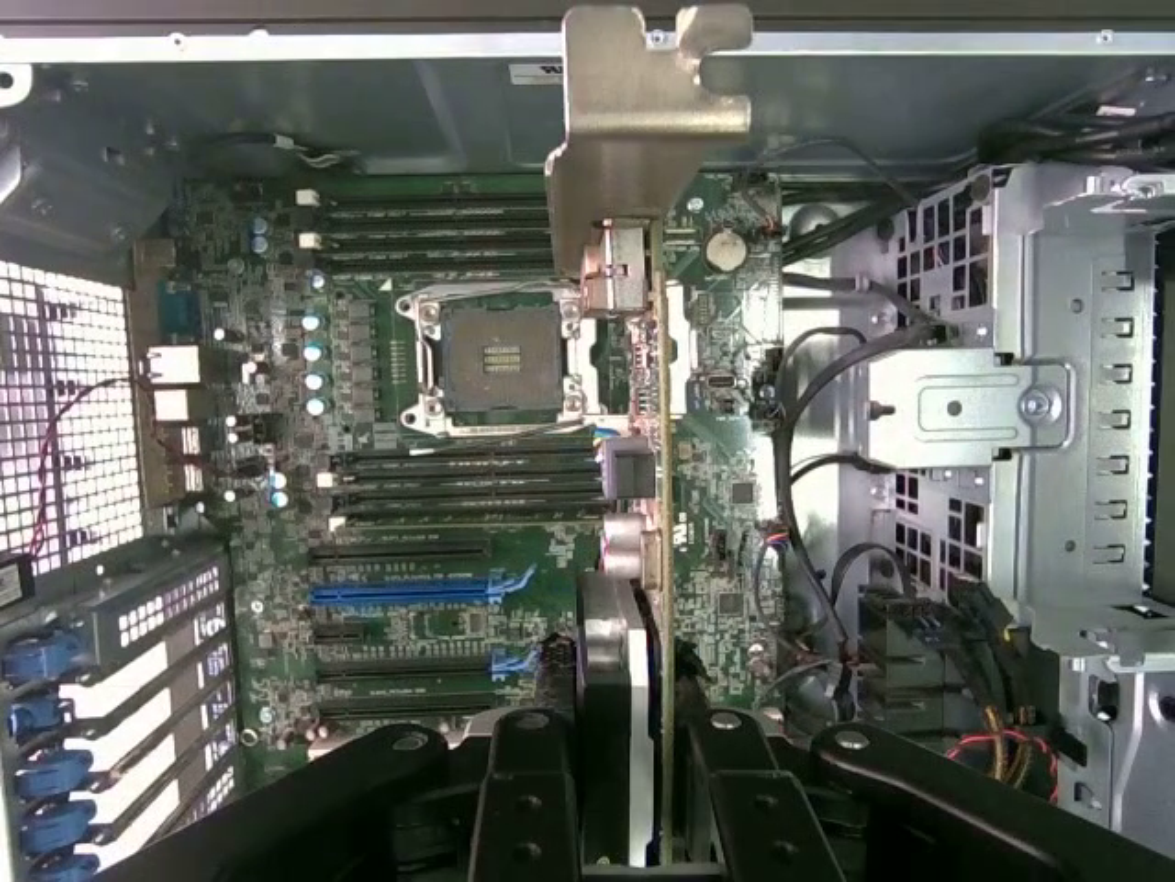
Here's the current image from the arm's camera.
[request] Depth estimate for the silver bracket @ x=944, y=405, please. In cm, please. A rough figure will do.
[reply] Approx. 29 cm
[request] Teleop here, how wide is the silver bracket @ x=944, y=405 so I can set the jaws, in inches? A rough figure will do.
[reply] Approx. 2 in
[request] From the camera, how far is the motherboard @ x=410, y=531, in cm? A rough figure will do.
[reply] Approx. 37 cm
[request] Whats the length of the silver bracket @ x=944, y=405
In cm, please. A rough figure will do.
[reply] Approx. 9 cm
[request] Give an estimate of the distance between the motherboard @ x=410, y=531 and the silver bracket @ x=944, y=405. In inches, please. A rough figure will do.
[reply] Approx. 10 in
